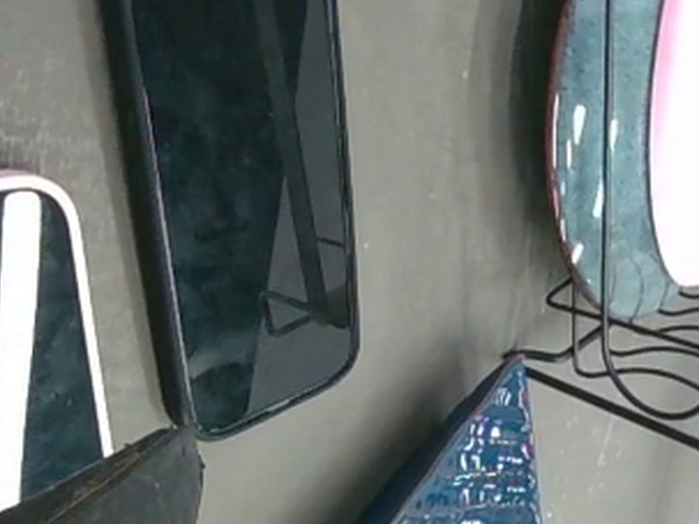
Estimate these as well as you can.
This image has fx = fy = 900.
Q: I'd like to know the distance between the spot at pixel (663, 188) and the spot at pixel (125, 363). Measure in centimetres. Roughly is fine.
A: 23 cm.
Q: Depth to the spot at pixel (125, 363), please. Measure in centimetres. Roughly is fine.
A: 27 cm.
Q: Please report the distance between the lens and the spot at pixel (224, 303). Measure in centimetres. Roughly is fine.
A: 28 cm.
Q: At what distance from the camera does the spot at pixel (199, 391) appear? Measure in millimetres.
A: 280 mm.
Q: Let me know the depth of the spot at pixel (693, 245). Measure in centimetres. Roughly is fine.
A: 41 cm.
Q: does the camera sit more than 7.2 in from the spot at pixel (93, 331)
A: Yes.
